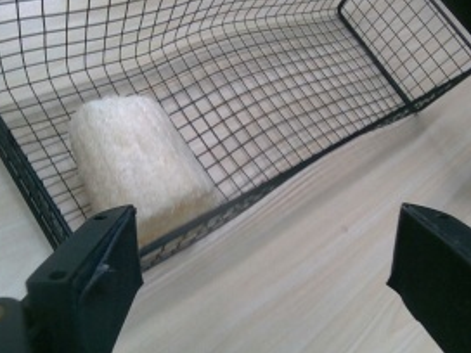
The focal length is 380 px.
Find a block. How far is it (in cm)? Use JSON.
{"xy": [141, 175], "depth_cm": 18.5}
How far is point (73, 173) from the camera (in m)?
0.234
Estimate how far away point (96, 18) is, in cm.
28.4
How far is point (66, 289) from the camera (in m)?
0.063
